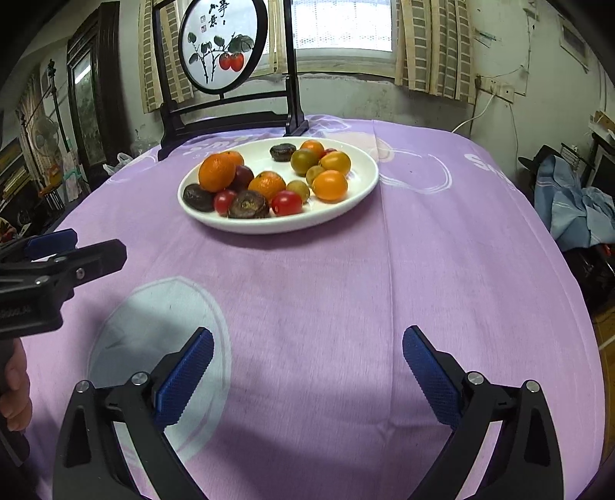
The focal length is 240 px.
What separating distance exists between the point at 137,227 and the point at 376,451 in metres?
0.362

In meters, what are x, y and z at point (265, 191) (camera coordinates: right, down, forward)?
(-0.047, -0.076, 0.246)

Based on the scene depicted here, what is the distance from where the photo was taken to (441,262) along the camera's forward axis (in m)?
0.195

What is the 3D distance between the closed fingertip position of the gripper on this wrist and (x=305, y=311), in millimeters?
46

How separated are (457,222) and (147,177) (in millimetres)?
551

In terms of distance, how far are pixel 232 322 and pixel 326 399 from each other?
0.294 feet

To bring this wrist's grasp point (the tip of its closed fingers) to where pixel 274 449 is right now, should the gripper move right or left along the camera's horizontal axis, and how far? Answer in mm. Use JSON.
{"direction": "left", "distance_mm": 21}

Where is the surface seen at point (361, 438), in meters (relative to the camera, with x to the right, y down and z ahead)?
(0.031, 0.103, 0.109)

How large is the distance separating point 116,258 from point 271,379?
12.2cm

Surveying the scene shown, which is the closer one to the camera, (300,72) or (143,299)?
(143,299)

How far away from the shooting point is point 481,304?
6.29 inches

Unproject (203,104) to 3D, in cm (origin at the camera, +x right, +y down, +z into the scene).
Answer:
(-24.7, -37.1, 42.7)

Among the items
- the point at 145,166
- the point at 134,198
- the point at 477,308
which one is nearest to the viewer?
the point at 477,308

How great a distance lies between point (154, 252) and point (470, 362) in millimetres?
319

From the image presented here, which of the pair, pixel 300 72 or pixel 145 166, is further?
pixel 300 72

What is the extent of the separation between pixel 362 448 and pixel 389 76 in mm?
1141

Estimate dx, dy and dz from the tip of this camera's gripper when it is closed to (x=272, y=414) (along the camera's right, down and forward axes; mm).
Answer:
(-23, 57, -7)

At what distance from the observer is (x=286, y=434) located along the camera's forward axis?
0.113 m

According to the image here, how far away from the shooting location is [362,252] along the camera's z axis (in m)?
0.214

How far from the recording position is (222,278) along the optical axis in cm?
20.1

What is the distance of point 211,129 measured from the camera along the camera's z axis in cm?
47.9

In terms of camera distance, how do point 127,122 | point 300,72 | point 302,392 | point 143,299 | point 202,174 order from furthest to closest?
point 127,122, point 300,72, point 202,174, point 143,299, point 302,392

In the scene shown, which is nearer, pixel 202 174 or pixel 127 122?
pixel 202 174

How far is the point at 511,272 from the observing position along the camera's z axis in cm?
17.8

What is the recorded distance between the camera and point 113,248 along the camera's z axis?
100 millimetres

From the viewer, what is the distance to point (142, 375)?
0.063m

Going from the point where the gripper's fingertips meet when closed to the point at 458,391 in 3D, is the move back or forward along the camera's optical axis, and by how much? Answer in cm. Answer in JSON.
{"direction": "back", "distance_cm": 7.0}
